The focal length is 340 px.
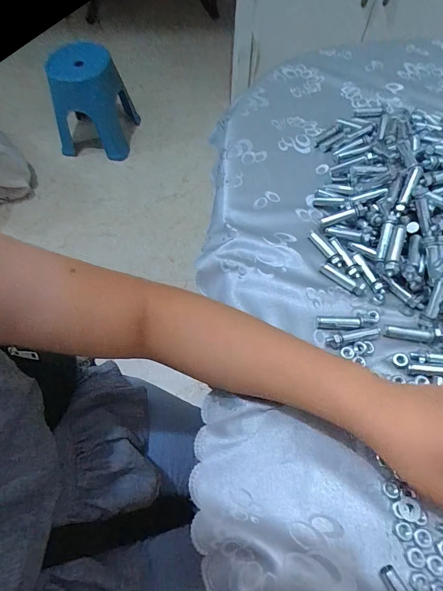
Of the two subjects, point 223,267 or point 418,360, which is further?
point 223,267

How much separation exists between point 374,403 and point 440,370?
0.102m

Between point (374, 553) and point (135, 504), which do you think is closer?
point (374, 553)

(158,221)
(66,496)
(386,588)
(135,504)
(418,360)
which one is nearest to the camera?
(386,588)

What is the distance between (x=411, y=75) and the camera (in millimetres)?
559

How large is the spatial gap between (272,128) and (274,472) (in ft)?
1.432

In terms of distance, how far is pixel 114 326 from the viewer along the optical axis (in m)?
0.304

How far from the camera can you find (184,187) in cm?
139.4

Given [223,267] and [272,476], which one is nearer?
[272,476]

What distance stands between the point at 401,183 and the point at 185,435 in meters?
0.441

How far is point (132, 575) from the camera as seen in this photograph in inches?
14.93

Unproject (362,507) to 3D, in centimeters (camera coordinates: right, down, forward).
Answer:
(11.3, 17.0, 27.6)

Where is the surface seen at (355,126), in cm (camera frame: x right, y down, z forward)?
(19.1, -24.0, 48.8)

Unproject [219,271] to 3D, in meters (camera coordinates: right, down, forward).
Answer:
(-0.002, -0.027, 0.388)

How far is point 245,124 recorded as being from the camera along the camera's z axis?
0.497m

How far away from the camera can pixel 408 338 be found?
1.116 feet

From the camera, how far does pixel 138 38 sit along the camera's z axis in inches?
66.04

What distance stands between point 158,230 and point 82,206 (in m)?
0.351

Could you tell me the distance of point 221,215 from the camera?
42.3 centimetres

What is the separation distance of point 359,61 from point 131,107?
114.1cm

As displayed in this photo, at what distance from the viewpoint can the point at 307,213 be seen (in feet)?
1.387

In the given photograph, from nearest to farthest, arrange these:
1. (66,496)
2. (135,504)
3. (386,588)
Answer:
(386,588) < (66,496) < (135,504)

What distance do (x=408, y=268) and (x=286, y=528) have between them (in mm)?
259
